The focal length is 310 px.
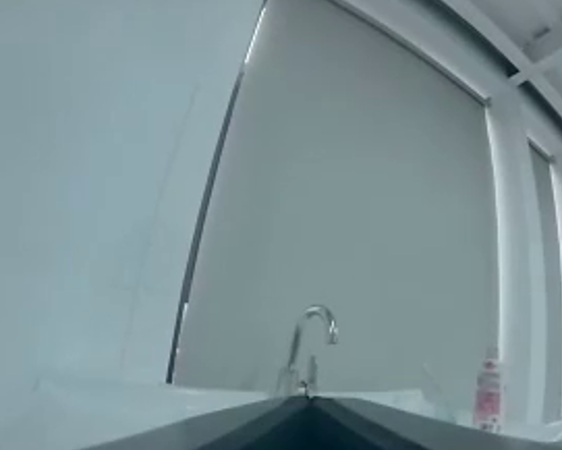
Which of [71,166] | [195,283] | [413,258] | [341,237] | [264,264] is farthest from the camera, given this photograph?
[413,258]

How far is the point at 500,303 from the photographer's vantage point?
139.0 cm

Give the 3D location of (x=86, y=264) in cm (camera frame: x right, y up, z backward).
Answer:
(-41.4, -7.9, -61.5)

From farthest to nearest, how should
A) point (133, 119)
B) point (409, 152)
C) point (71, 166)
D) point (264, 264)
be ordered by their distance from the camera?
point (409, 152) > point (264, 264) > point (133, 119) > point (71, 166)

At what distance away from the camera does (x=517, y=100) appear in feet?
5.51

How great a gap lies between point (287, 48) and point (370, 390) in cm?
134.0

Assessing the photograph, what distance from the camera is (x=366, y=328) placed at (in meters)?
1.01

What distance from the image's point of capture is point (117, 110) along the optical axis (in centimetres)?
72.0

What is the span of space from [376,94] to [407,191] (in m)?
0.48

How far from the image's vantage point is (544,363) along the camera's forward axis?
1213mm

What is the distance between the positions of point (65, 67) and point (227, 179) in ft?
1.78

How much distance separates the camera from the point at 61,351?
550 millimetres

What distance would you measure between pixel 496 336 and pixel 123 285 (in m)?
1.64

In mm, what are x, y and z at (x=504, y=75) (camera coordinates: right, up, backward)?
(1489, 1051, -1707)

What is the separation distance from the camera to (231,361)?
820 millimetres

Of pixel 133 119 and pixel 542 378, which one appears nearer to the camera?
pixel 133 119

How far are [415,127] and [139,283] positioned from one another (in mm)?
1351

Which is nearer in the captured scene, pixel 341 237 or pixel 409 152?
pixel 341 237

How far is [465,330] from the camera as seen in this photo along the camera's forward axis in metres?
1.21

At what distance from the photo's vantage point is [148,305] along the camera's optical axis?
64.4 centimetres

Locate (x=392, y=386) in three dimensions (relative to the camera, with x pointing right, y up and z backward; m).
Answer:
(0.395, -0.586, -0.993)

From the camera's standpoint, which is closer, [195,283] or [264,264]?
[195,283]

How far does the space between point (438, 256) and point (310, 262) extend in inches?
25.26
